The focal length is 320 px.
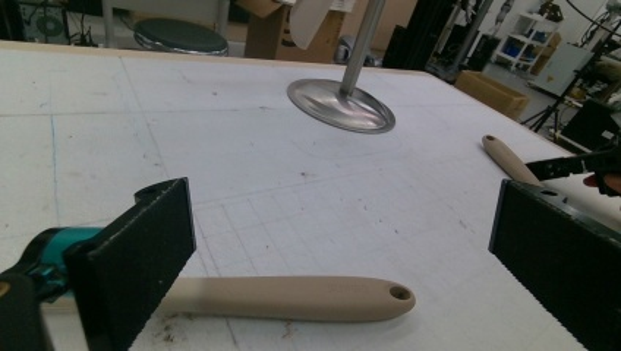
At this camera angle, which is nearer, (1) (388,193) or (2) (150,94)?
(1) (388,193)

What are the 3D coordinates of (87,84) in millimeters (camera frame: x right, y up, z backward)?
(-211, 86, -297)

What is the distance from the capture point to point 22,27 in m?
1.232

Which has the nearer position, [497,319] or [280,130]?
[497,319]

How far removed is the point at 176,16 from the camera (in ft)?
5.787

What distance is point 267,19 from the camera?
1693mm

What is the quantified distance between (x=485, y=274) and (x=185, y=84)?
1.122 ft

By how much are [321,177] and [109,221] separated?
160 mm

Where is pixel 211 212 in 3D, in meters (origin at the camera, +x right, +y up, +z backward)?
(-0.066, -0.025, -0.213)

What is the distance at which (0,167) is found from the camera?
0.196m

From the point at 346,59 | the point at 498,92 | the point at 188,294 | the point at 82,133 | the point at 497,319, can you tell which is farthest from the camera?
the point at 346,59

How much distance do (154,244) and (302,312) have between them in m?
0.106

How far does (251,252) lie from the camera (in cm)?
19.6

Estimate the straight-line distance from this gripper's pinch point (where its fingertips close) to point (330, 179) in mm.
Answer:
167

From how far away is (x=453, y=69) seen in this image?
3.301 m

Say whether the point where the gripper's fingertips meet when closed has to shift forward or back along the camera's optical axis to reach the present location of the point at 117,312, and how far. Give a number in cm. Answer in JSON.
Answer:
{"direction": "back", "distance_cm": 5.1}

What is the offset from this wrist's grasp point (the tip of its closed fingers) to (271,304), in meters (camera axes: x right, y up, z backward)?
(-0.029, -0.057, -0.044)

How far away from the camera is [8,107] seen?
241 mm

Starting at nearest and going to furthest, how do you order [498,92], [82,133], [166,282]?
[166,282]
[82,133]
[498,92]

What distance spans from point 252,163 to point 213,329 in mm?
144

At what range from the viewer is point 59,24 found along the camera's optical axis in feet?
4.276

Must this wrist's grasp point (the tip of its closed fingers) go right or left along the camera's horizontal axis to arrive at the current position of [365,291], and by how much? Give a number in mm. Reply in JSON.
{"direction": "right", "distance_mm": 21}

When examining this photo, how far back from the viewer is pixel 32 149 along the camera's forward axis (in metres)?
0.214

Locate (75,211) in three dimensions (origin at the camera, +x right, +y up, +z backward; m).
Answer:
(-0.138, -0.021, -0.185)

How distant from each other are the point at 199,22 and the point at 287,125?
71.46 inches

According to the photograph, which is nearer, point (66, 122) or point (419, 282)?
point (419, 282)
